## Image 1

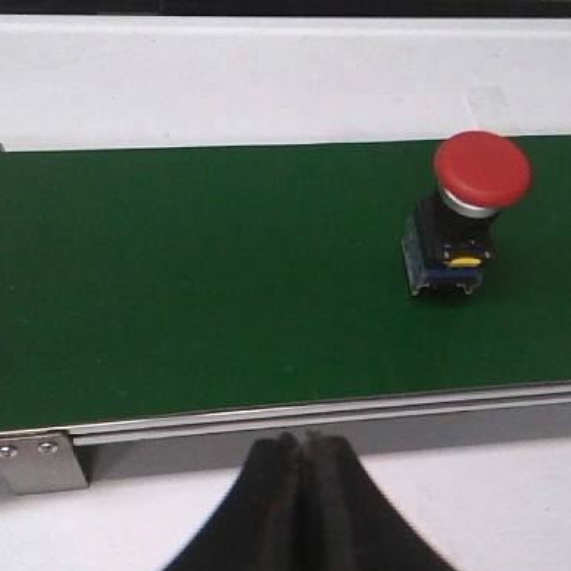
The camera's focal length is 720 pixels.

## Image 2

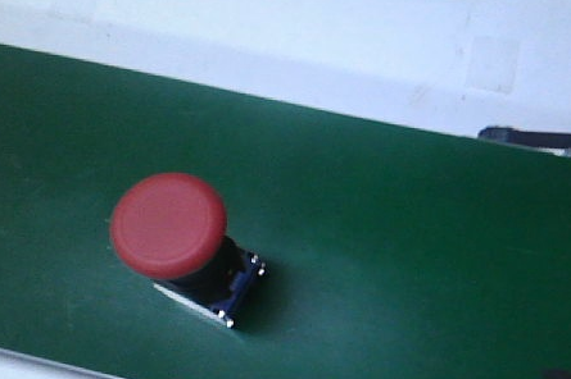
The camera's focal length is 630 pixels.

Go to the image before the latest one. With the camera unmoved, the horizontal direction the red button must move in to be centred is left.
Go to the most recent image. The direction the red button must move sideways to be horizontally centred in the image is right.
